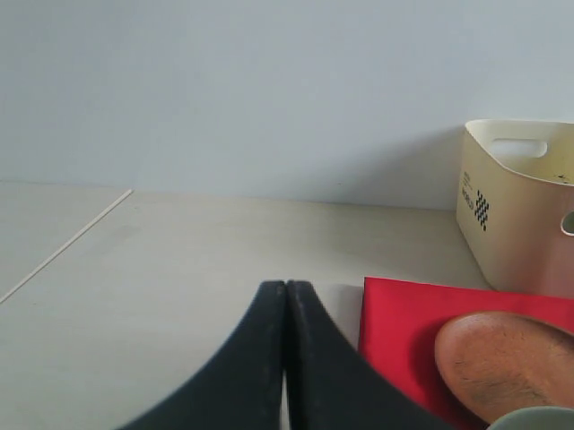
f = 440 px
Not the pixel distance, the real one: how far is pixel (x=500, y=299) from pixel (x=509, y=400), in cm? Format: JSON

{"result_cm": 14.4}

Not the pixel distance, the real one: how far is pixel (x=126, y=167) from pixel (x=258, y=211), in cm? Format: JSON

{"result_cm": 24.3}

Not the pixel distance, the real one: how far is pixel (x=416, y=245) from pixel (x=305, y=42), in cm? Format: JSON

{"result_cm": 31.7}

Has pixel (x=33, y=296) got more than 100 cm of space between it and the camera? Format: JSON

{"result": false}

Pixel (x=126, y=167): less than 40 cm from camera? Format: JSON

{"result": false}

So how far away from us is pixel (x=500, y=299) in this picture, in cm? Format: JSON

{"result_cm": 47.3}

